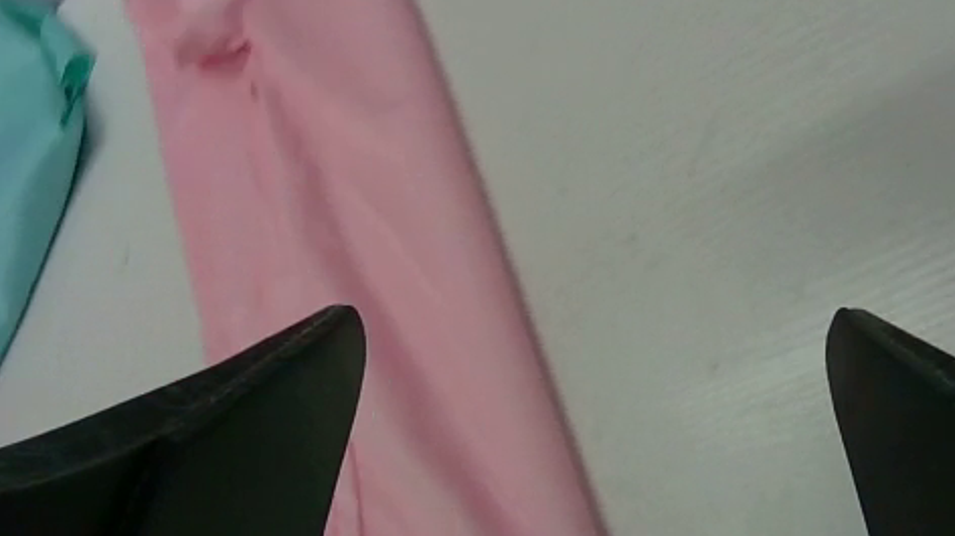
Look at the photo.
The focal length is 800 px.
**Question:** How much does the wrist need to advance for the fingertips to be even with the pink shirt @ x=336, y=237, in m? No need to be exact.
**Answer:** 0.16 meters

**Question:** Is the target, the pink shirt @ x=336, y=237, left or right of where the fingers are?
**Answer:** Left

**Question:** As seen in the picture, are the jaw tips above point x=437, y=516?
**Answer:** Yes

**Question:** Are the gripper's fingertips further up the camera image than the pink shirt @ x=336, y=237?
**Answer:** No

